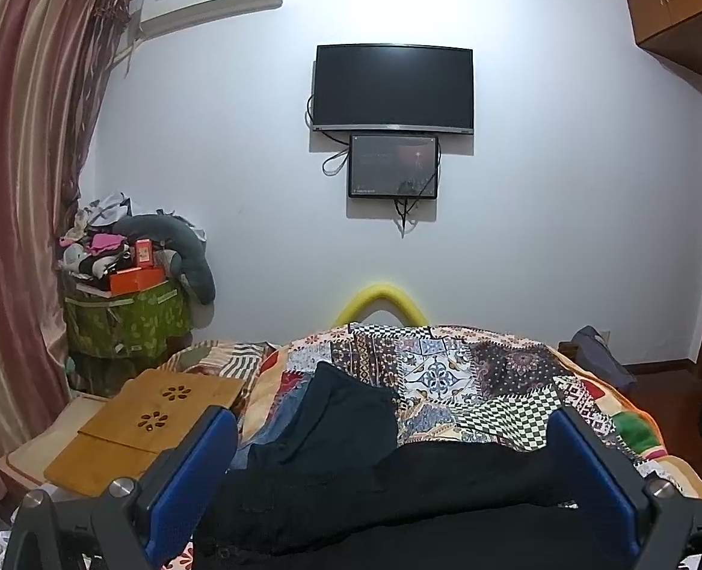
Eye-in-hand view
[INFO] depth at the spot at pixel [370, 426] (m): 0.7
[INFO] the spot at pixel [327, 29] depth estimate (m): 1.5
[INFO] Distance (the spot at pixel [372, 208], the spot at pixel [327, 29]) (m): 0.9
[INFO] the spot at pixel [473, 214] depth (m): 1.6
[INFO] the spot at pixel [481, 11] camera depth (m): 1.4
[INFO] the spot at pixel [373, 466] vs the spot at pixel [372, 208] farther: spot at pixel [372, 208]
